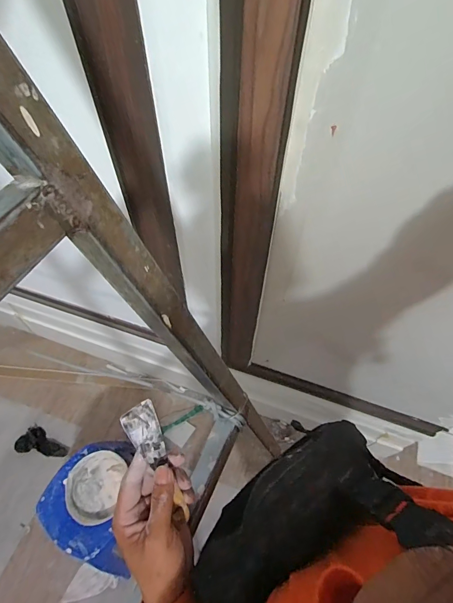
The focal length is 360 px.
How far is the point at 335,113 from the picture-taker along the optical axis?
44.7cm

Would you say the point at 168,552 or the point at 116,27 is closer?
the point at 168,552

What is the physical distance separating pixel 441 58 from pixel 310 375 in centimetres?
88.4

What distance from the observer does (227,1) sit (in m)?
0.384

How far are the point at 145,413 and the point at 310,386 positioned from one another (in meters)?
0.888

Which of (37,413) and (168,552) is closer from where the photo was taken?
(168,552)

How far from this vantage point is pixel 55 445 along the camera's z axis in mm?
1450

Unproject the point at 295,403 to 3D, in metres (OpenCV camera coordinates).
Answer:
(0.290, 0.425, 1.495)

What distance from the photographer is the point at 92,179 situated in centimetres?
20.8

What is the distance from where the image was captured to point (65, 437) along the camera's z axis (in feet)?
4.806

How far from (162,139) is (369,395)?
0.903 metres

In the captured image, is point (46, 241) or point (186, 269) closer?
point (46, 241)

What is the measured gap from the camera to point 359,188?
521 mm

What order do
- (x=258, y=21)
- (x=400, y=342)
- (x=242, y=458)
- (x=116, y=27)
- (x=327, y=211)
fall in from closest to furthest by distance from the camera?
1. (x=258, y=21)
2. (x=116, y=27)
3. (x=327, y=211)
4. (x=400, y=342)
5. (x=242, y=458)

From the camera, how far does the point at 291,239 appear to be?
0.648m

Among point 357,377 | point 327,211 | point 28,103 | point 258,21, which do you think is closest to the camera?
point 28,103

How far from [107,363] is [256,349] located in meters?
0.903

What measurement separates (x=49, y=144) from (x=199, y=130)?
0.383 metres

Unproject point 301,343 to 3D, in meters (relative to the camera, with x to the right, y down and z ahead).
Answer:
(0.208, 0.118, 0.998)

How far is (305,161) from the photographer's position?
0.516 m

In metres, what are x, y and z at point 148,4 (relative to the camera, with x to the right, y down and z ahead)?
(-0.091, -0.346, 0.417)

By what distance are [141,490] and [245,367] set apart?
794mm

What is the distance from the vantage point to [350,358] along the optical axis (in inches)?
37.80
